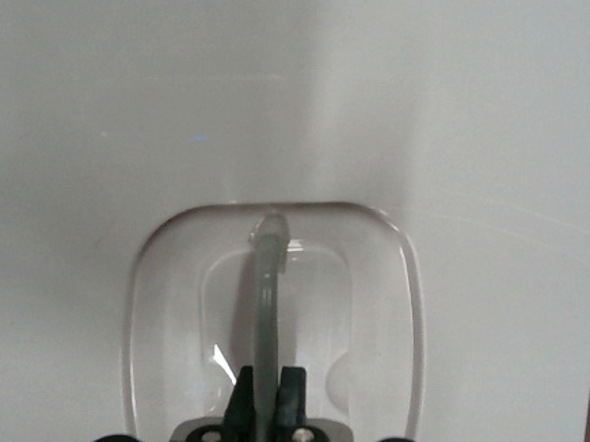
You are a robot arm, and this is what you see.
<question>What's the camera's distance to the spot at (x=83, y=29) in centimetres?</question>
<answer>15.3 centimetres</answer>
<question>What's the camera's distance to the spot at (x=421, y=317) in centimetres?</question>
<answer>18.7 centimetres</answer>
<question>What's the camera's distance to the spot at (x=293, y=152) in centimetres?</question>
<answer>17.2 centimetres</answer>
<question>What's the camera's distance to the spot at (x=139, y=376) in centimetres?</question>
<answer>18.4 centimetres</answer>
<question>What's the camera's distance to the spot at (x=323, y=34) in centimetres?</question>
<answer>16.1 centimetres</answer>
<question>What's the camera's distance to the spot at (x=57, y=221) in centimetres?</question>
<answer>16.8 centimetres</answer>
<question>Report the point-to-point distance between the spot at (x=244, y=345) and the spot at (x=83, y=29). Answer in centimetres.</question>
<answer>11.0 centimetres</answer>
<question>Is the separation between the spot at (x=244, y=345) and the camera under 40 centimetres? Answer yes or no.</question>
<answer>Yes</answer>
